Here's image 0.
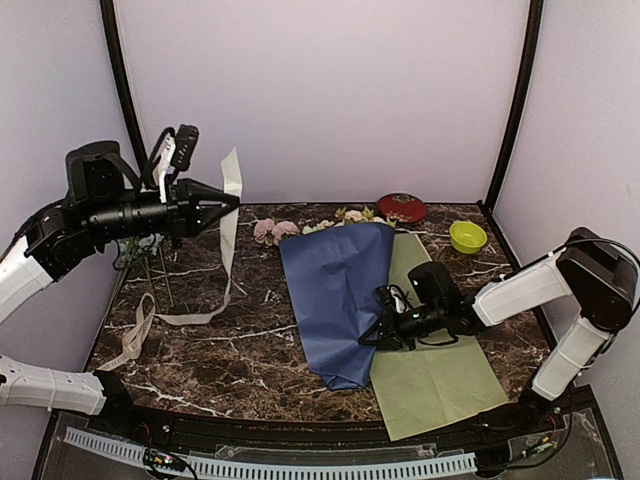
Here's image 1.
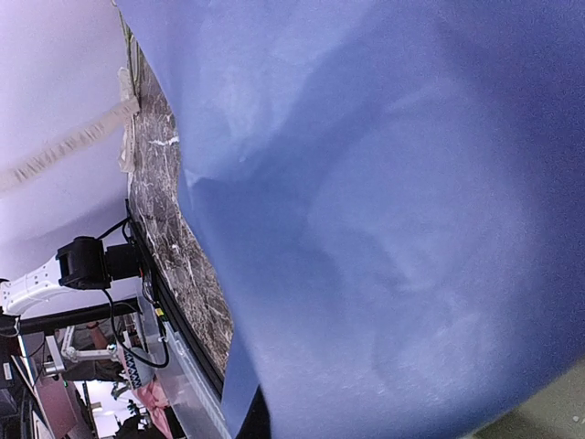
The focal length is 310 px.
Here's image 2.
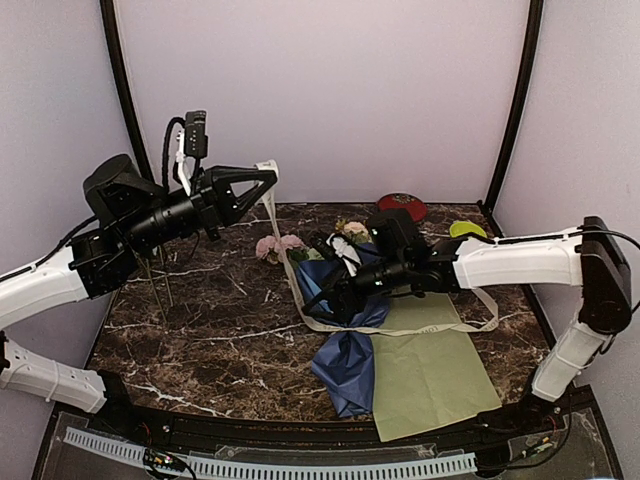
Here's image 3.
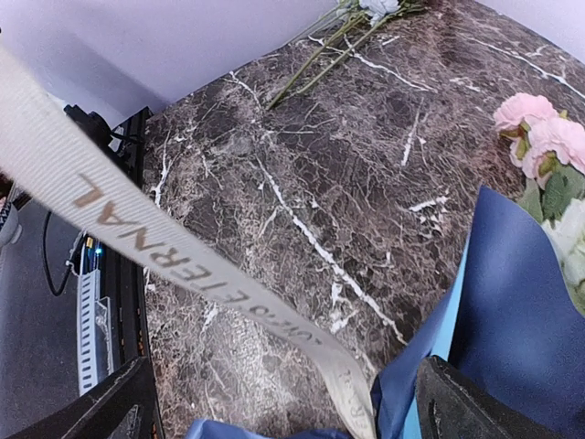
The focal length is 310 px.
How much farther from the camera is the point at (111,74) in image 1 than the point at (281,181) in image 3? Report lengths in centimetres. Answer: 20.4 centimetres
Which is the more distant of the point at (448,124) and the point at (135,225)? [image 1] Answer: The point at (135,225)
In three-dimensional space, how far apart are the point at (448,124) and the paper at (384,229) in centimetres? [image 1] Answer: 3.4 centimetres
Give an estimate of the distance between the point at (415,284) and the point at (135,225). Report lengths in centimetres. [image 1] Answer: 59.5 centimetres
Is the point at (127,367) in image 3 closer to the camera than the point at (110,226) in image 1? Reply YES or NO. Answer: YES
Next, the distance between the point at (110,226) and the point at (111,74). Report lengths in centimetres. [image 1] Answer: 35.3 centimetres
